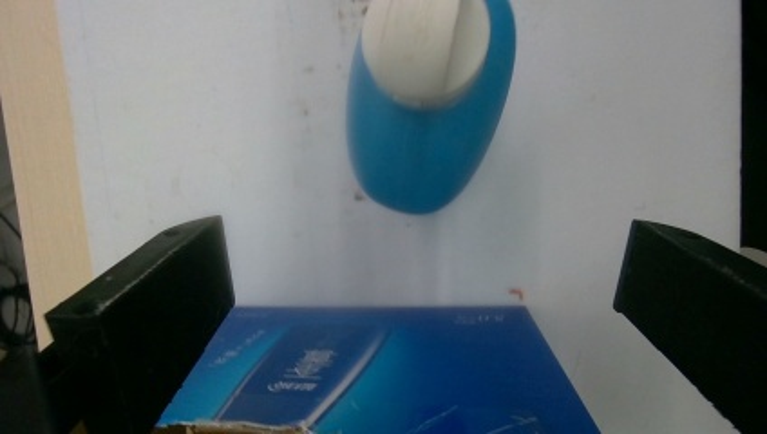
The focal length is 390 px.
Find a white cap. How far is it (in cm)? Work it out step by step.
Position in the image: (424, 35)
Edges: (364, 53), (485, 53)
Size in pixels = 485 - 364 = 121 px
Physical size: about 3.1 cm
Depth = focal length * physical size / size in pixels = 390 * 3.1 / 121 = 10.0 cm
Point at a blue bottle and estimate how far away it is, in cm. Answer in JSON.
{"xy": [433, 67], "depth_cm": 9.6}
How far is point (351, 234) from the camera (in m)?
0.299
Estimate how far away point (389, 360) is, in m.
0.201
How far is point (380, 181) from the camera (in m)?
0.137
